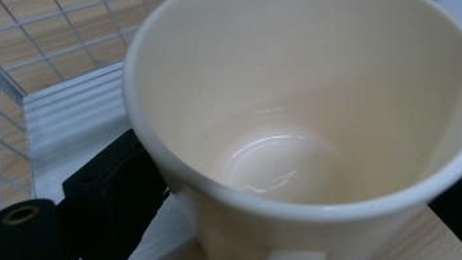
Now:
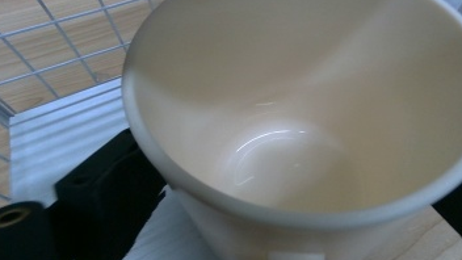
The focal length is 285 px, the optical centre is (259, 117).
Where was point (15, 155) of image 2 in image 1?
[30, 126]
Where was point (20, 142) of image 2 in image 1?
[34, 115]
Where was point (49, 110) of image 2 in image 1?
[57, 90]
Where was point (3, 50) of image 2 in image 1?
[10, 46]
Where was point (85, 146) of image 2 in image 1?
[91, 116]
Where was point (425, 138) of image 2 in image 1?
[354, 78]
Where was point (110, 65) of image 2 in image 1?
[110, 54]
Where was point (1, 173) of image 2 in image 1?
[17, 145]
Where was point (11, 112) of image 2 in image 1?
[23, 93]
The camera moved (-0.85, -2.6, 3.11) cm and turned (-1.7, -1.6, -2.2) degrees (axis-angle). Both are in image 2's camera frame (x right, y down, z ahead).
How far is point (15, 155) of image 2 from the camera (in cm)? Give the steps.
Match in image 1: (30, 126)
Lens distortion: small
With the camera's turn undone = (30, 126) rotated by (1.7, 1.6, 2.2) degrees = (43, 109)
Disparity in y = 109 − 155 = -46 px
Pixels from centre = 109 − 117 = -8 px
Depth = (focal length × move down − pixels from centre × move ahead) / disparity = (285 × (-2.6) − (-8) × 3.11) / (-46) = (-741 − (-24.88)) / (-46) = -716.12 / (-46) = 15.6 cm
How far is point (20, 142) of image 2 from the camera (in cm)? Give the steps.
Match in image 1: (34, 115)
Lens distortion: small
With the camera's turn undone = (34, 115) rotated by (1.7, 1.6, 2.2) degrees = (47, 98)
Disparity in y = 98 − 142 = -44 px
Pixels from centre = 98 − 117 = -19 px
Depth = (focal length × move down − pixels from centre × move ahead) / disparity = (285 × (-2.6) − (-19) × 3.11) / (-44) = (-741 − (-59.09)) / (-44) = -681.91 / (-44) = 15.5 cm
